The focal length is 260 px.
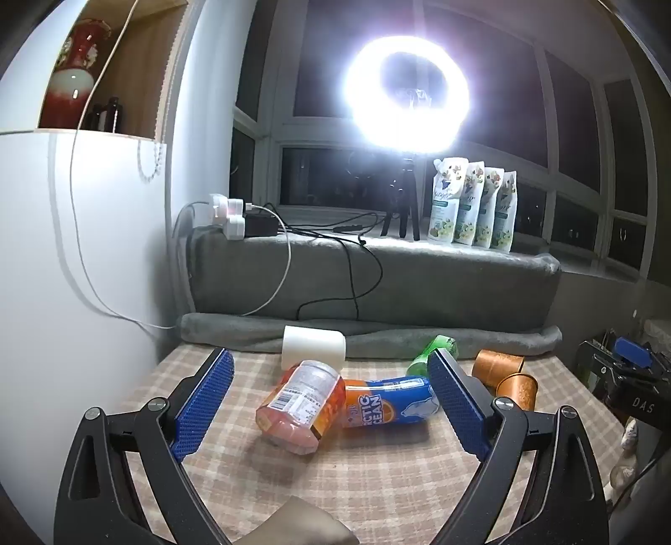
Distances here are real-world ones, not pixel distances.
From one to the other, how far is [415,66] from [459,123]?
800 mm

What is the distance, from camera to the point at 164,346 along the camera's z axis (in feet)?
1.46

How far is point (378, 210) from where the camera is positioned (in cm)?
118.4

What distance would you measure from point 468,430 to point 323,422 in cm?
20.9

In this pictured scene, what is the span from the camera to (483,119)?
3.178 ft

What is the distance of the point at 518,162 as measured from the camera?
100.3cm

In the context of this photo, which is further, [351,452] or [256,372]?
[256,372]

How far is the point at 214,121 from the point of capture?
532mm

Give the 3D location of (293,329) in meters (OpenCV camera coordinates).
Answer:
(-0.058, 0.077, 0.387)

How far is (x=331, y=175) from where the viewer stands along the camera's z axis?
1136 millimetres

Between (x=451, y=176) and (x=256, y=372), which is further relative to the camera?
(x=451, y=176)

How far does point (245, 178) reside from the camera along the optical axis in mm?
1021

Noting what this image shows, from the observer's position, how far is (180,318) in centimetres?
42.3

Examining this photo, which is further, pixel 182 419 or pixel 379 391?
pixel 379 391

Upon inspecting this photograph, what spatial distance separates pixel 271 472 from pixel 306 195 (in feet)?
3.71

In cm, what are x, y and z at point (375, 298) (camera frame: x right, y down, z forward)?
(8.0, 3.4, 45.9)

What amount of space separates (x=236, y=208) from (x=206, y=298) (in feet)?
0.62

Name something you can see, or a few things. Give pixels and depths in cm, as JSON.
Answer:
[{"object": "orange jar", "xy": [299, 406], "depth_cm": 23.7}, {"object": "white roll", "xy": [313, 348], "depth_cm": 37.1}, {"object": "checked cloth", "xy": [378, 482], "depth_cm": 21.3}]
